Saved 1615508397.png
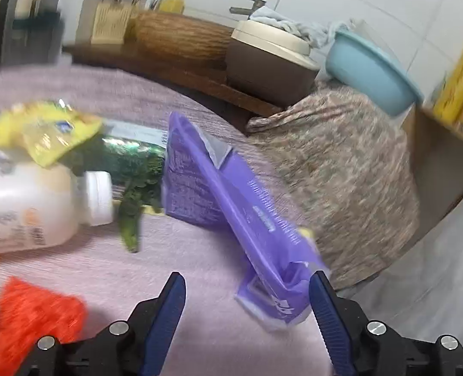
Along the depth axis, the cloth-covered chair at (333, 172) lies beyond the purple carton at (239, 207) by 20 inches.
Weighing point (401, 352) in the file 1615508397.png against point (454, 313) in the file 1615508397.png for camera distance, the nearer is point (401, 352) in the file 1615508397.png.
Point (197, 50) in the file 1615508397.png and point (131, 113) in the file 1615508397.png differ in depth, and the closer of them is point (131, 113) in the file 1615508397.png.
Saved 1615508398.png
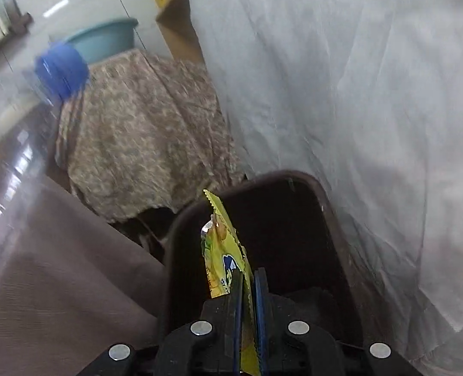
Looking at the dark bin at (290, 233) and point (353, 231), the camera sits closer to point (353, 231).
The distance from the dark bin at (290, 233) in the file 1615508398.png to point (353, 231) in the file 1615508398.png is 5 inches.
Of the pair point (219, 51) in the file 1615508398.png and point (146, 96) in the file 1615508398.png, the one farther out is point (146, 96) in the file 1615508398.png.
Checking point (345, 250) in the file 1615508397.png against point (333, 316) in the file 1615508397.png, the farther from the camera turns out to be point (345, 250) in the file 1615508397.png.
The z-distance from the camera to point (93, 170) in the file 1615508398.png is 29 inches.
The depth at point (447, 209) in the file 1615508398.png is 5 inches.
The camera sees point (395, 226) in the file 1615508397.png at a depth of 27 inches.
